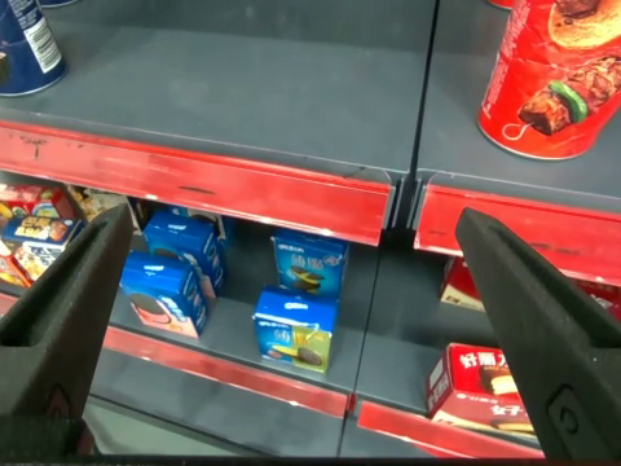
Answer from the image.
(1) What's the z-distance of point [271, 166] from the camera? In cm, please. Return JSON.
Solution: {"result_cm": 26.7}
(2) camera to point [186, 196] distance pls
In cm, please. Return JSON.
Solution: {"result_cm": 29.1}
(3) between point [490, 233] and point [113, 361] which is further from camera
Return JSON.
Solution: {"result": "point [113, 361]"}
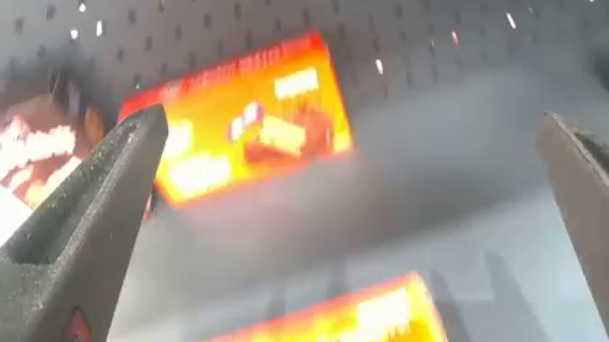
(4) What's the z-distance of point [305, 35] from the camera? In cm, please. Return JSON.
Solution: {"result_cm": 38.6}
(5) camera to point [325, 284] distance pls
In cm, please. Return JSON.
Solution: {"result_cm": 34.2}
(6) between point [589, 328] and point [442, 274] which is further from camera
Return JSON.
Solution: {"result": "point [442, 274]"}
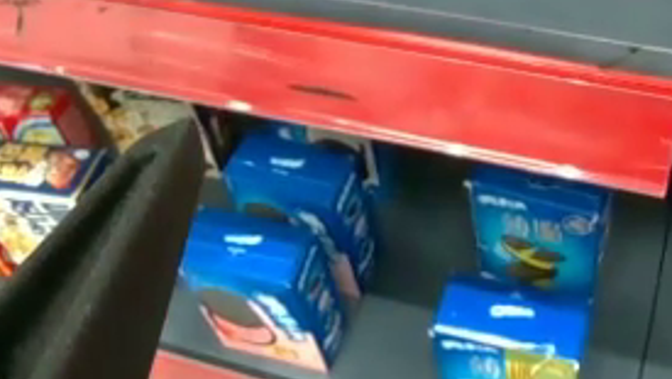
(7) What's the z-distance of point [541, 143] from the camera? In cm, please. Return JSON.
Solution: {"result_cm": 26.7}
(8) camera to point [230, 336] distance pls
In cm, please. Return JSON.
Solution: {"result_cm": 67.0}
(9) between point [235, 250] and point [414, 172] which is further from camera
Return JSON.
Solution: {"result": "point [414, 172]"}
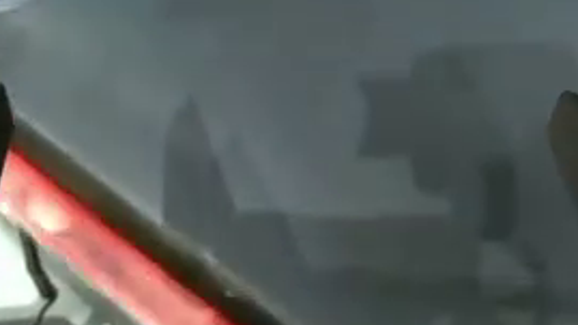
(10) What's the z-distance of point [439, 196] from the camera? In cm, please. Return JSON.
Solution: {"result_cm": 22.6}
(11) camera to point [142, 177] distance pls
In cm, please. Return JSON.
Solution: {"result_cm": 22.4}
